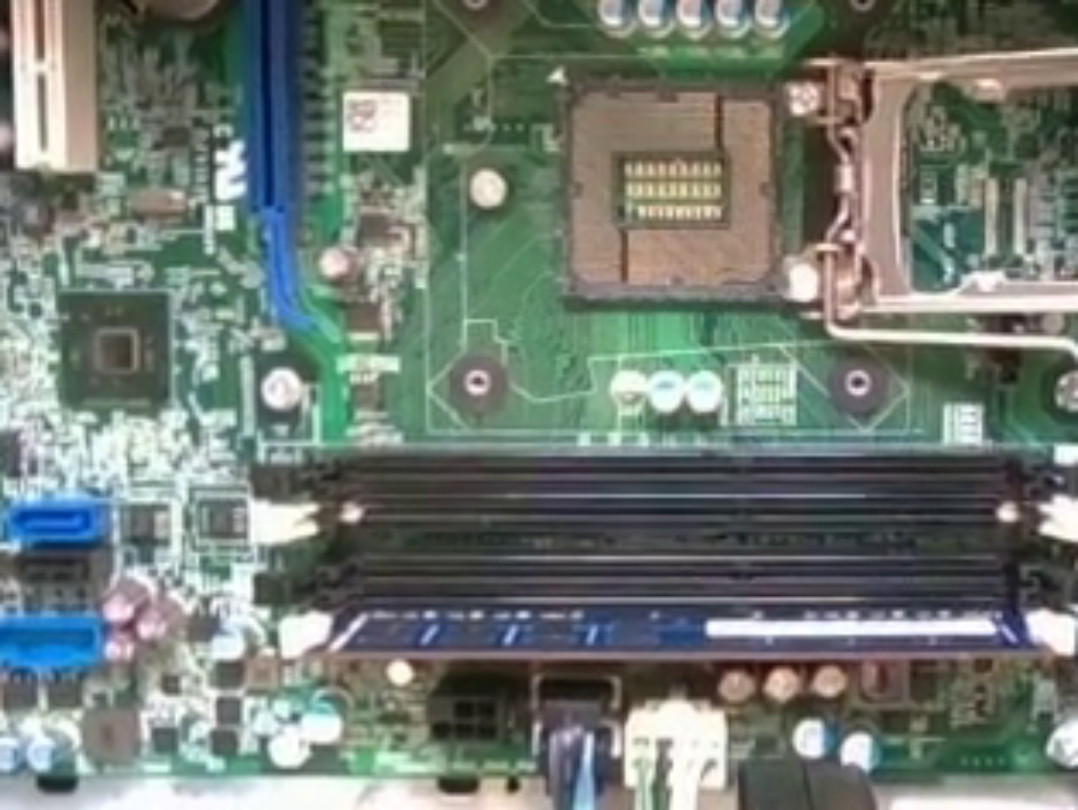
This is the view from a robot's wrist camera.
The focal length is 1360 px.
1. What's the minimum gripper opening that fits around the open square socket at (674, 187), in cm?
4.2 cm
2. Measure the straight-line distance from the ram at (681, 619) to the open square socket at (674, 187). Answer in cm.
8.4 cm
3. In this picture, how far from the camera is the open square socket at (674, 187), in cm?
26.7 cm
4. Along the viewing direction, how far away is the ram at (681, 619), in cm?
26.2 cm
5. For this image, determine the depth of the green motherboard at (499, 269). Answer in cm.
26.9 cm
